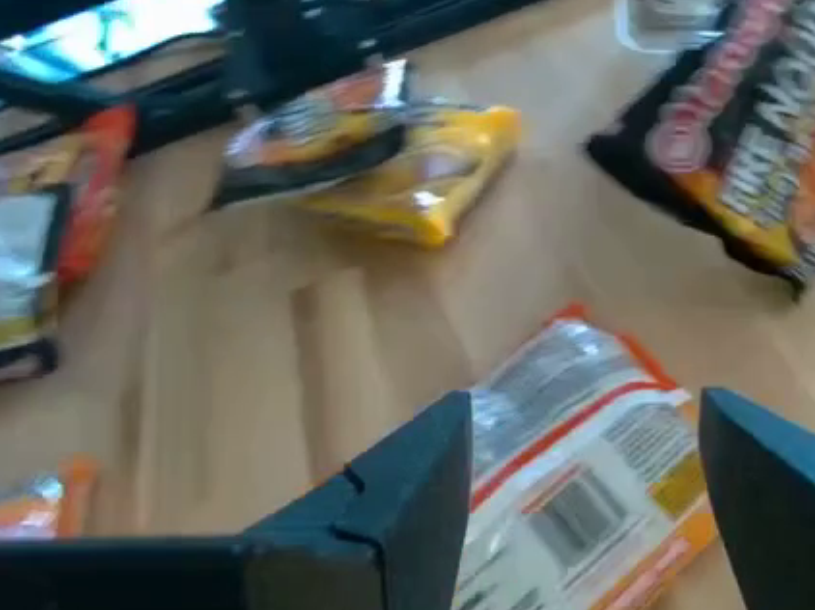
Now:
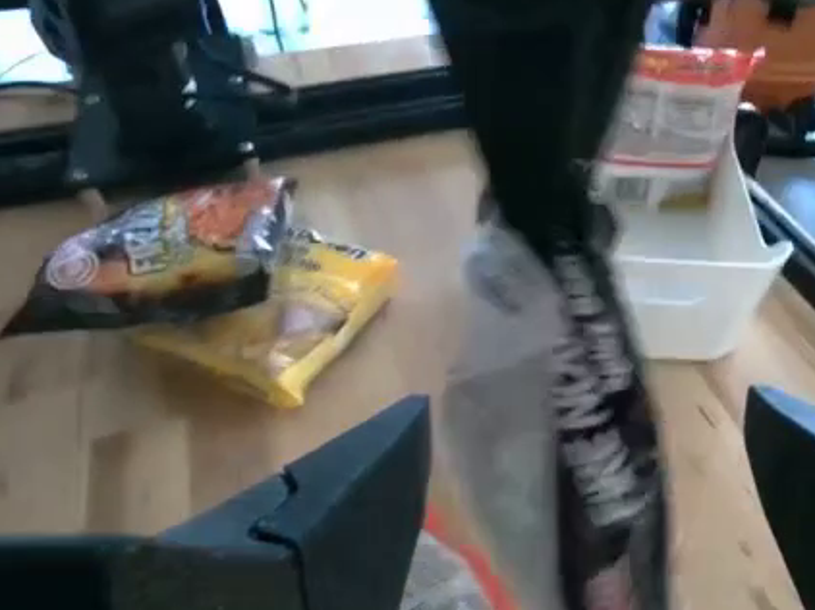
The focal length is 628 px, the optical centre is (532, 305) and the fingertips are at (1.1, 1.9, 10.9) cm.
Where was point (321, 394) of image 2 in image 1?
[466, 233]
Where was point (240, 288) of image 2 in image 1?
[380, 142]
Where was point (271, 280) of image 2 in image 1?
[405, 133]
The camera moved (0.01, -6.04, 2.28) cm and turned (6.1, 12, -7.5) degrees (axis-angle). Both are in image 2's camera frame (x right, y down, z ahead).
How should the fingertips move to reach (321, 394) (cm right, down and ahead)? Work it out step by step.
Same point in image 1: (466, 233)
Lens distortion: small
Corrected for the turn = (466, 233) rotated by (-6.1, -12, 7.5) degrees = (335, 281)
Disparity in y = 281 - 394 = -113 px
Pixels from centre = 281 - 305 = -24 px
Depth = (focal length · move down - pixels from centre · move ahead) / disparity = (628 · (-6.04) - (-24) · 2.28) / (-113) = (-3793.12 - (-54.72)) / (-113) = -3738.4 / (-113) = 33.1 cm
Right of the camera = (x - centre x) · depth / focal length = (321 - 532) · 33.1 / 628 = -11.1 cm
Down from the camera = (y - centre y) · depth / focal length = (394 - 305) · 33.1 / 628 = 4.7 cm
From the fingertips = (right, down, depth) - fingertips = (-11.1, 4.7, 33.1) - (1.1, 1.9, 10.9) = (-12.2, 2.8, 22.2) cm
Would closing now pinch that exact spot? no
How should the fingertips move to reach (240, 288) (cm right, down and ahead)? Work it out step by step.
Same point in image 1: (380, 142)
Lens distortion: small
Corrected for the turn = (380, 142) rotated by (-6.1, -12, 7.5) degrees = (257, 175)
Disparity in y = 175 - 288 = -113 px
Pixels from centre = 175 - 305 = -130 px
Depth = (focal length · move down - pixels from centre · move ahead) / disparity = (628 · (-6.04) - (-130) · 2.28) / (-113) = (-3793.12 - (-296.4)) / (-113) = -3496.72 / (-113) = 30.9 cm
Right of the camera = (x - centre x) · depth / focal length = (240 - 532) · 30.9 / 628 = -14.4 cm
Down from the camera = (y - centre y) · depth / focal length = (288 - 305) · 30.9 / 628 = -0.8 cm
From the fingertips = (right, down, depth) - fingertips = (-14.4, -0.8, 30.9) - (1.1, 1.9, 10.9) = (-15.5, -2.7, 20.0) cm
Would closing now pinch that exact spot? no
